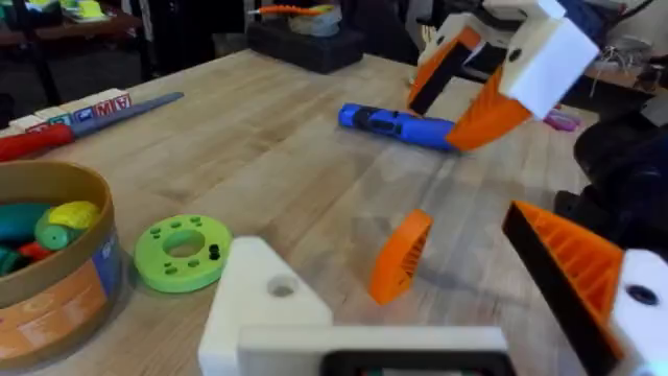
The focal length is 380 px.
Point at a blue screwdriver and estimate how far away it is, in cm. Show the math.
Pixel: (402, 124)
Edge pixels: (396, 139), (401, 112)
Apparent span = √((401 - 396)² + (139 - 112)²) = 27 px
True span ≈ 4.2 cm
Distance from the camera = focal length · true span / apparent span = 380 · 4.2 / 27 = 59.1 cm
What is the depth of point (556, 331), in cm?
34.5
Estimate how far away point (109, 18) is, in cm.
135.6
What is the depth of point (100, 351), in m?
0.287
